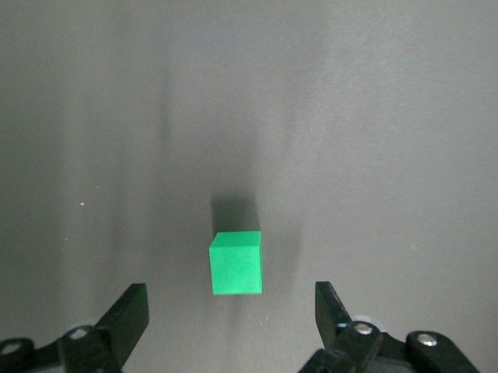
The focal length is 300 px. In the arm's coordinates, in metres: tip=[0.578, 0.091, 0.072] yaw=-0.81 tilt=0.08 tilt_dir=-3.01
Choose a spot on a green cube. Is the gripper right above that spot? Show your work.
Green cube: at (236, 262)
Where the gripper would land: (238, 274)
Error right in the image ≈ 0.000 m
Error up in the image ≈ 0.008 m
Image right, in the arm's axes = (cos(yaw), sin(yaw)) = (cos(-0.81), sin(-0.81)) = (0.689, -0.724)
Image up, in the arm's axes = (-sin(yaw), cos(yaw)) = (0.724, 0.689)
Move = error right × image right + error up × image up = 0.000 × (0.689, -0.724) + 0.008 × (0.724, 0.689) = (0.006, 0.006) m
New position = tip + move = (0.578, 0.091) + (0.006, 0.006) = (0.584, 0.097) m
Distance to move = √(0.006² + 0.006²) = 0.008 m
Lined up (within 0.02 m)? 0.008 < 0.02, so yes
